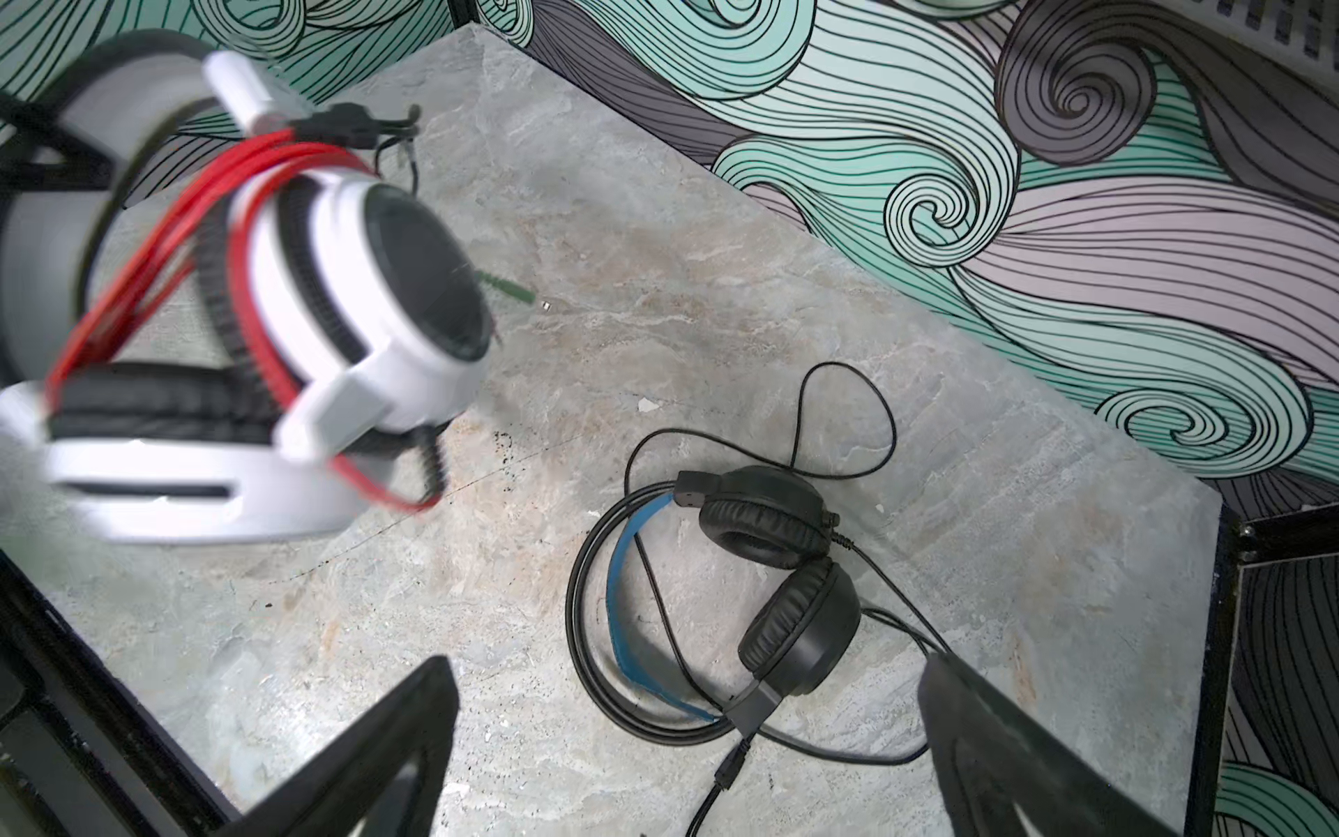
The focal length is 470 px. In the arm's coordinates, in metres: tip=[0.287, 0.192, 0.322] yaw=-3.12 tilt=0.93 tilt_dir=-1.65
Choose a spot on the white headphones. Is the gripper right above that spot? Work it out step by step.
White headphones: at (178, 448)
Spot straight below the gripper: (632, 665)
Offset right in the picture ≈ -0.146 m
Offset up in the picture ≈ 0.057 m
Picture right, in the arm's axes = (cos(yaw), sin(yaw)) = (cos(-3.12), sin(-3.12)) = (-1.000, -0.022)
Picture up, in the arm's axes = (-sin(yaw), cos(yaw)) = (0.022, -1.000)
Move = offset right * picture right + offset up * picture up = -0.146 * (-1.000, -0.022) + 0.057 * (0.022, -1.000) = (0.147, -0.054) m
Goal = tip + move = (0.287, 0.192) + (0.147, -0.054) = (0.434, 0.138) m
Distance to move = sqrt(0.147^2 + (-0.054)^2) = 0.157 m
Lined up (within 0.02 m)? 0.157 >= 0.02, so no
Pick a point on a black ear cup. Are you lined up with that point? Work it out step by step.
Black ear cup: at (783, 617)
Spot straight below the gripper: (632, 665)
Offset right in the picture ≈ 0.097 m
Offset up in the picture ≈ 0.027 m
Picture right, in the arm's axes = (cos(yaw), sin(yaw)) = (cos(-3.12), sin(-3.12)) = (-1.000, -0.022)
Picture up, in the arm's axes = (-sin(yaw), cos(yaw)) = (0.022, -1.000)
Move = offset right * picture right + offset up * picture up = 0.097 * (-1.000, -0.022) + 0.027 * (0.022, -1.000) = (-0.096, -0.029) m
Goal = tip + move = (0.287, 0.192) + (-0.096, -0.029) = (0.191, 0.163) m
Distance to move = sqrt((-0.096)^2 + (-0.029)^2) = 0.100 m
Lined up (within 0.02 m)? 0.100 >= 0.02, so no
